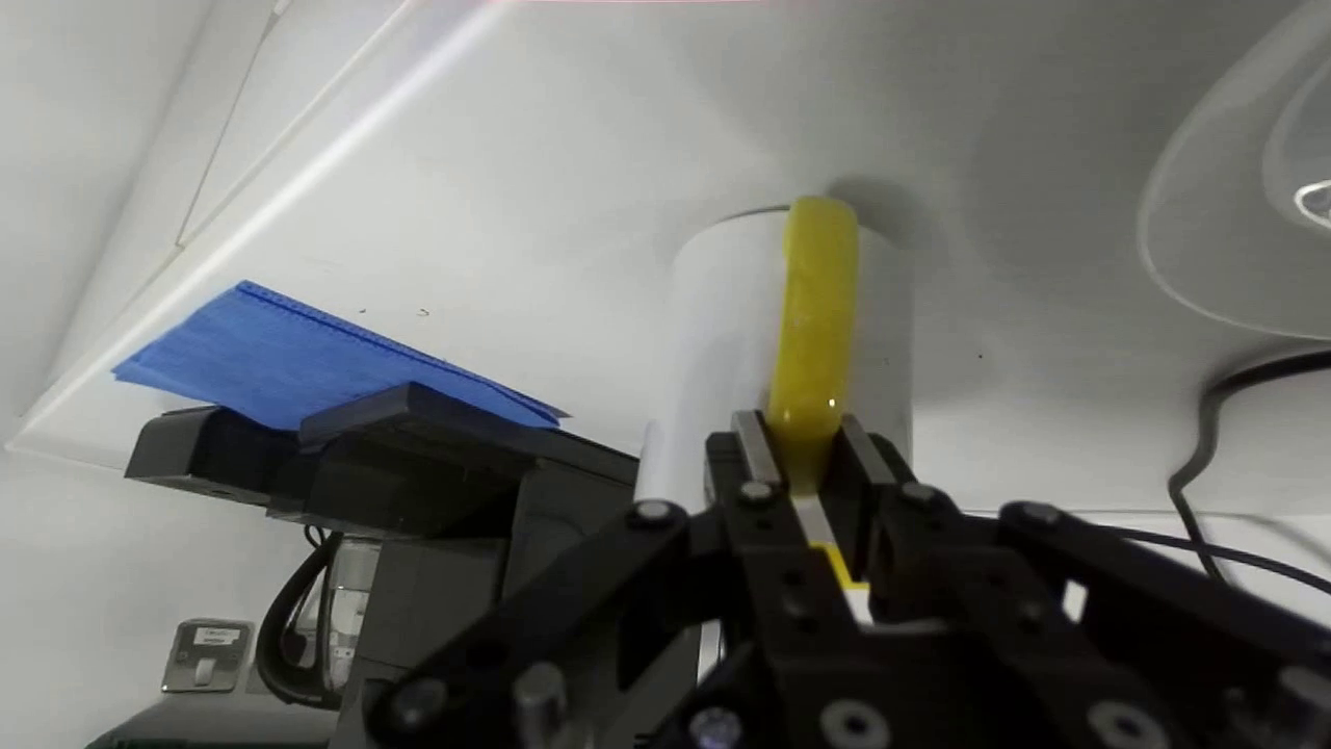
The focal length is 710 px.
Operator: Across, is the yellow handle at <816, 303> bigger than 1.1 in?
Robot: no
Operator: how long is the yellow handle at <816, 303> actually, not in the image
A rough figure will do.
Robot: 3 in
